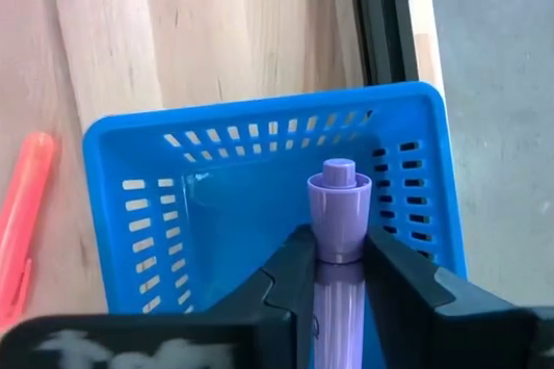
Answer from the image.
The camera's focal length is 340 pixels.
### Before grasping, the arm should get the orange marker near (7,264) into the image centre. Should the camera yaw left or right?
Left.

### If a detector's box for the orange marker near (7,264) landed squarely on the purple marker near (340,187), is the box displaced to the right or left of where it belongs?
Right.

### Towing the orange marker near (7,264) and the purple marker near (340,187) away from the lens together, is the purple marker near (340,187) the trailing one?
Yes.

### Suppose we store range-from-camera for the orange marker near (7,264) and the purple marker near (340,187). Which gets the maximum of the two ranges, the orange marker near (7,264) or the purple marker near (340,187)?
The orange marker.

